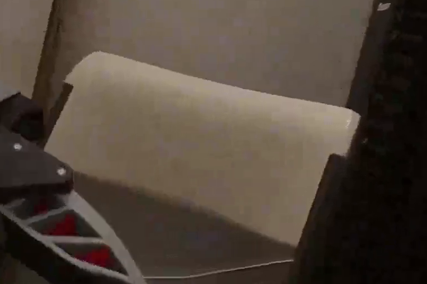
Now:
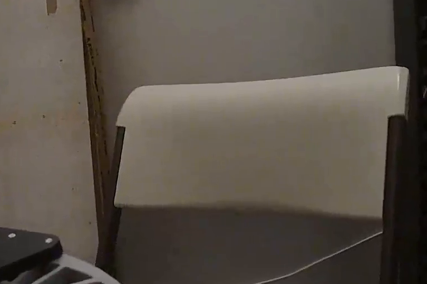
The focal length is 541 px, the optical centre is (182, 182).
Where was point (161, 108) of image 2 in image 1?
[115, 78]
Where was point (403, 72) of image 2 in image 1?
[355, 117]
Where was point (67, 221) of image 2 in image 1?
out of view
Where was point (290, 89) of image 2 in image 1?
[244, 100]
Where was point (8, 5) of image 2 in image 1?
out of view
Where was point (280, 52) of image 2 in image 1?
[242, 62]
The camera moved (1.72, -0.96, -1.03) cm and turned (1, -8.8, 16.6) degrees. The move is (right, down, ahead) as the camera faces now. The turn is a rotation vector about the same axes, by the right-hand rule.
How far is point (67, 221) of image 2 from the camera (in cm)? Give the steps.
Match in image 1: out of view, so can't triangulate
Estimated depth ≈ 99.8 cm
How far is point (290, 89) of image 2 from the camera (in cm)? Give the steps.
Match in image 1: (244, 100)
Lens distortion: small
Without the rotation = (244, 100) rotated by (-1, 8.8, -16.6) degrees = (303, 81)
Disparity in x = 303 - 290 = 13 px
Pixels from centre = 303 - 182 = 121 px
Depth = (focal length · move right - pixels from centre · move ahead) / disparity = (541 · 1.72 - 121 · (-1.03)) / 13 = (930.52 - (-124.63)) / 13 = 1055.15 / 13 = 81.2 cm
